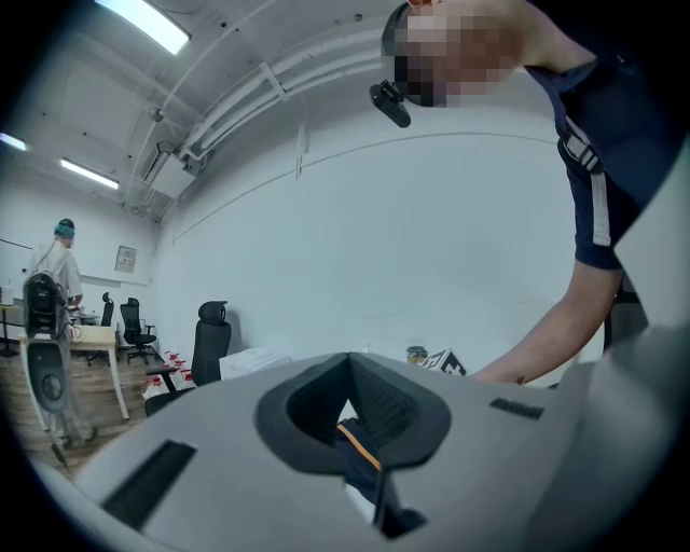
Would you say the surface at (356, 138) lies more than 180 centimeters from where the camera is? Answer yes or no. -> no
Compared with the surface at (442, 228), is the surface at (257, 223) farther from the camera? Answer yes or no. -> yes
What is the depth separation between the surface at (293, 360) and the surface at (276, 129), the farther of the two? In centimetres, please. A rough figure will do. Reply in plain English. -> It's 53 centimeters farther away.
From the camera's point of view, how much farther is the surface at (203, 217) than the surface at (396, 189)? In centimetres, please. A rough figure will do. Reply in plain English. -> Looks like 77 centimeters.
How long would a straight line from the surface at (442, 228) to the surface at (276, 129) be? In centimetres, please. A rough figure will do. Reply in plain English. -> Roughly 201 centimeters in a straight line.
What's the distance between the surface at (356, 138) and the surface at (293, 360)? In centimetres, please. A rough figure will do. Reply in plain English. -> Best guess: 154 centimeters.
